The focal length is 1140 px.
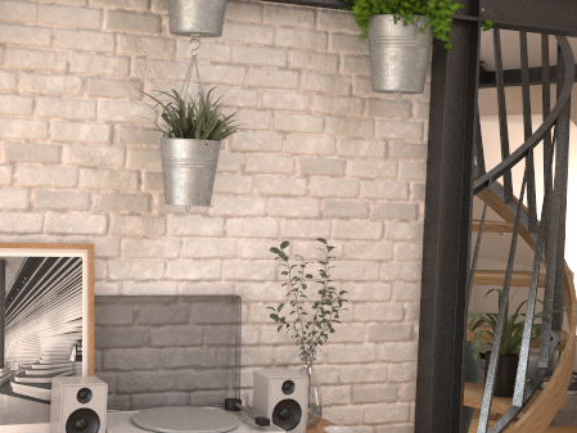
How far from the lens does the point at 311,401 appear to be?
371 centimetres

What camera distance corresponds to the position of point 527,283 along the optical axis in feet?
17.4

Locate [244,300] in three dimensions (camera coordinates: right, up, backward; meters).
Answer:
(-0.15, -0.28, -3.79)

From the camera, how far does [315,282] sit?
3.90 meters

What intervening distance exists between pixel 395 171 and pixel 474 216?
5299 mm

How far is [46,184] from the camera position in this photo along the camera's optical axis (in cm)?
347

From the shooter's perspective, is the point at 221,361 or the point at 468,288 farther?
the point at 468,288

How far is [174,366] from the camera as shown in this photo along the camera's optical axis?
12.0 feet

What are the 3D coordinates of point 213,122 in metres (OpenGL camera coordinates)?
(-0.23, 0.28, -3.43)

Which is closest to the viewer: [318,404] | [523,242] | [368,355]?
[318,404]

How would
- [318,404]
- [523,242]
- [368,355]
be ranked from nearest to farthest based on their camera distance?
[318,404] → [368,355] → [523,242]

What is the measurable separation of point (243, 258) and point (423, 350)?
0.76 meters

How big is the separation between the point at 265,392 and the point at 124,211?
0.72 meters

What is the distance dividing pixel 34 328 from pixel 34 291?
0.11 meters

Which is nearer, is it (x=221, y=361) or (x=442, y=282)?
(x=221, y=361)

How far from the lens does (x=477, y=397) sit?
15.7 feet

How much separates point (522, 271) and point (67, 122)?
2902 mm

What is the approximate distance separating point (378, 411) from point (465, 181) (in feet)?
2.84

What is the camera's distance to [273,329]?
3.84 meters

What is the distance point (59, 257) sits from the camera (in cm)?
346

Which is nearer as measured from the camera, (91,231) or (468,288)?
(91,231)

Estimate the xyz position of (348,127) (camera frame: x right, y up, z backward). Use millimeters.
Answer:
(208, 306, -3921)

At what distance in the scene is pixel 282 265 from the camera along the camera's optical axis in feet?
12.6
